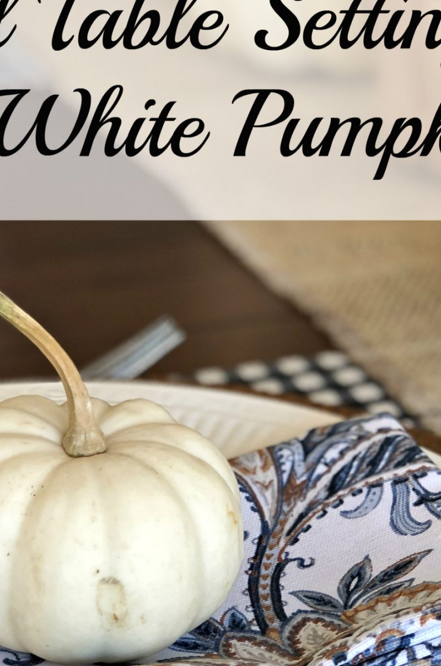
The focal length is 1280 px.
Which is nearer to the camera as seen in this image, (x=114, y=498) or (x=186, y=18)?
(x=114, y=498)

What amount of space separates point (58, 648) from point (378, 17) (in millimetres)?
1012

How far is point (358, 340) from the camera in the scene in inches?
32.4

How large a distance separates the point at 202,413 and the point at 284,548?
11 cm

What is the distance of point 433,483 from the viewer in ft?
1.60

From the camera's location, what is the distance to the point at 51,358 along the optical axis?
44 centimetres

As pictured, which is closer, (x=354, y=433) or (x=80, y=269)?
(x=354, y=433)

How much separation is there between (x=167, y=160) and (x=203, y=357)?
1.51 feet

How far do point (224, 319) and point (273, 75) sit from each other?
723 mm

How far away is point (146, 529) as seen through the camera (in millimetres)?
400

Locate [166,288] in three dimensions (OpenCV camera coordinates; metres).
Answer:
(-0.04, -0.03, 0.87)

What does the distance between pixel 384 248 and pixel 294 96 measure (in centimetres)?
48

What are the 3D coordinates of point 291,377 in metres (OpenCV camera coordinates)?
(0.04, 0.03, 0.76)

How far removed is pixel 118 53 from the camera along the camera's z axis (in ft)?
4.95

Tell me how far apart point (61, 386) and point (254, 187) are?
1.87 feet

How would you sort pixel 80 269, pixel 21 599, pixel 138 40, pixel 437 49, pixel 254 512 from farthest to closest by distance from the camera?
pixel 138 40
pixel 437 49
pixel 80 269
pixel 254 512
pixel 21 599

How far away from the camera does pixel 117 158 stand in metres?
1.05

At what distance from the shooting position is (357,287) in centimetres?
94

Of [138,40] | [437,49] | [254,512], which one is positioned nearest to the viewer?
[254,512]

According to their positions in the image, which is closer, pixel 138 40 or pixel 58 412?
pixel 58 412

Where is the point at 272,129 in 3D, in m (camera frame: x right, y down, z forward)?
(0.05, -0.21, 1.31)

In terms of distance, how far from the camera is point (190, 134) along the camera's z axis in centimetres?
130

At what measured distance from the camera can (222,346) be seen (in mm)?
797
